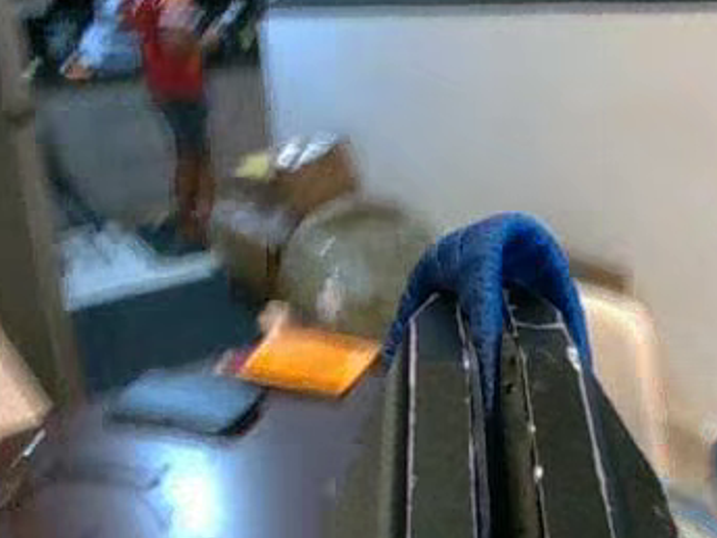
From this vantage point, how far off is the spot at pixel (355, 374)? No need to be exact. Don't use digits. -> ninety centimetres
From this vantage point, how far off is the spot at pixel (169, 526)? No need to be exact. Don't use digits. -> seventy centimetres
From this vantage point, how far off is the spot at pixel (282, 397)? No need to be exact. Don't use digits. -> eighty-nine centimetres
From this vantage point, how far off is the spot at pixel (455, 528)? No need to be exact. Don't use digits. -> seven centimetres
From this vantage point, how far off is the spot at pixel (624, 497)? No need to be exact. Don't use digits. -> seven centimetres
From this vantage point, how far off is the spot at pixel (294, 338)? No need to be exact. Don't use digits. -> one hundred centimetres
